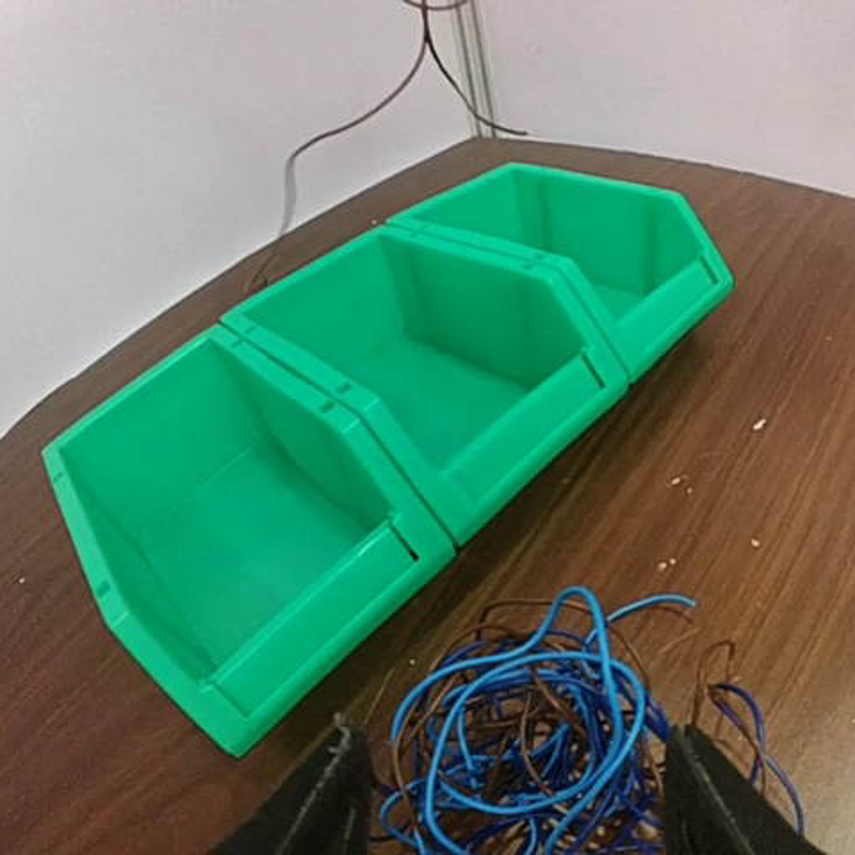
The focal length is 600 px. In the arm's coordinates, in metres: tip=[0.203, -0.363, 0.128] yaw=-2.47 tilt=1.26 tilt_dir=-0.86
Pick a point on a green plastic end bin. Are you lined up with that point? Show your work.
Green plastic end bin: at (248, 529)
Spot straight below the gripper: (557, 853)
Error right in the image ≈ -0.152 m
Error up in the image ≈ 0.151 m
Image right, in the arm's axes = (cos(yaw), sin(yaw)) = (cos(-2.47), sin(-2.47)) = (-0.783, -0.622)
Image up, in the arm's axes = (-sin(yaw), cos(yaw)) = (0.622, -0.783)
Move = error right × image right + error up × image up = -0.152 × (-0.783, -0.622) + 0.151 × (0.622, -0.783) = (0.213, -0.024) m
Goal = tip + move = (0.203, -0.363) + (0.213, -0.024) = (0.416, -0.387) m
Distance to move = √(0.213² + (-0.024)²) = 0.214 m
Lined up (within 0.02 m)? 0.214 ≥ 0.02, so no
